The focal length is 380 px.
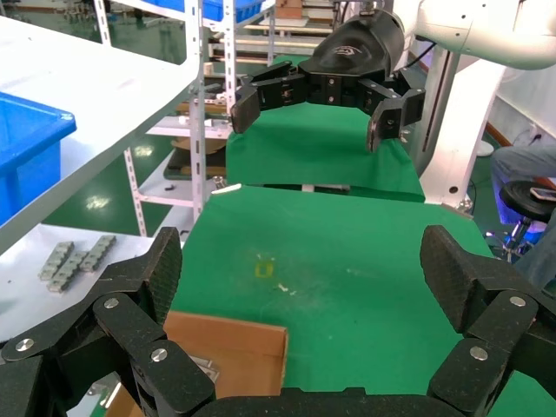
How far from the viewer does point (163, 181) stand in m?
1.842

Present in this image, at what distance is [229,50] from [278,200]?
2.218 feet

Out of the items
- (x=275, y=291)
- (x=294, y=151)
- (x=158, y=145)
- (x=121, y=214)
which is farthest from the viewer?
(x=158, y=145)

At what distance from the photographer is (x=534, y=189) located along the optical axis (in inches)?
68.41

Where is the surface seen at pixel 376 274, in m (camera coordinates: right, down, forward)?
(0.175, 0.117, 0.672)

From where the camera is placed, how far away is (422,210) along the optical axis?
2.757 feet

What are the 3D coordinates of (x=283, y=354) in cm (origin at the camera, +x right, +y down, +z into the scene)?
(0.7, 18.7, 47.8)

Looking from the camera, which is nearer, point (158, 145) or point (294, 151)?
point (294, 151)

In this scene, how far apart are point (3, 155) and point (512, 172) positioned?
2.222 meters

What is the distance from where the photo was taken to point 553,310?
102 mm

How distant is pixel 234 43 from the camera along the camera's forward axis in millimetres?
1253

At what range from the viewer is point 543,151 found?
75.02 inches

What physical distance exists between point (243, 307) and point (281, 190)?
1.163 ft

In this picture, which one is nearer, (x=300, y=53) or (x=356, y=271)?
(x=356, y=271)

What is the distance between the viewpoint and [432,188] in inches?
76.58

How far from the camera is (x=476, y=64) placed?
62.82 inches

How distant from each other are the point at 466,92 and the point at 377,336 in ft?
4.829

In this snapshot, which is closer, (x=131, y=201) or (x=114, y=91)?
(x=114, y=91)

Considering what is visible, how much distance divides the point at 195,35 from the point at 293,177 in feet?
2.591

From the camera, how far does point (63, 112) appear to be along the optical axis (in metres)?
0.339

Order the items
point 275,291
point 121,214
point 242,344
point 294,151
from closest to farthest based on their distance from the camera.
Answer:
point 242,344 → point 275,291 → point 294,151 → point 121,214

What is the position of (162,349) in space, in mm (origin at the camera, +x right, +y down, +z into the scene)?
(-27, 33, 87)

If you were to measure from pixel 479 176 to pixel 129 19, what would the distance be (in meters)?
5.595
